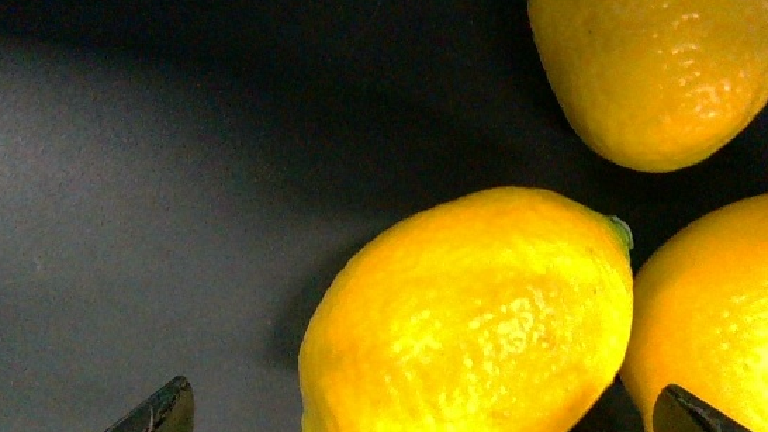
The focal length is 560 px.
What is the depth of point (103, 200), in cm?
14.0
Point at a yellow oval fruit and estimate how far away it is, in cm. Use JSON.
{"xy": [469, 335], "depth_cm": 10.1}
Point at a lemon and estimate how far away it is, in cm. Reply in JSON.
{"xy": [732, 293], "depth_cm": 11.7}
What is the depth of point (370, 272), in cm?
11.3
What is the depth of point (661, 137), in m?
0.12
